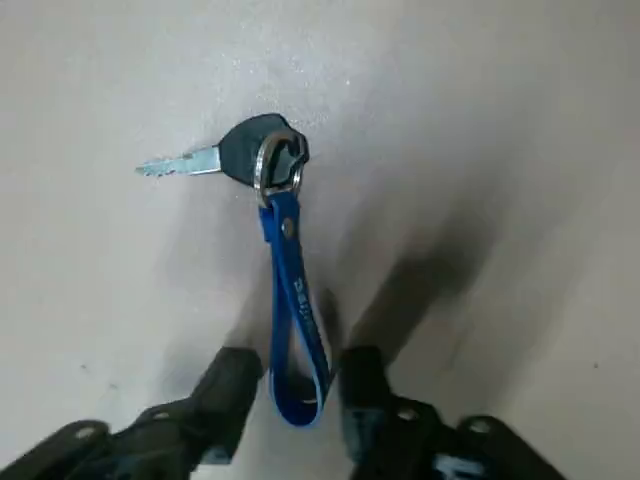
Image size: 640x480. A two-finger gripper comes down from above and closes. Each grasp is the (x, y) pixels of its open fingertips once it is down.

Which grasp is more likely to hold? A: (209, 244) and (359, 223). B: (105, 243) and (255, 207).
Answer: A

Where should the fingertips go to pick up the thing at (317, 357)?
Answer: [[239, 328], [341, 298]]

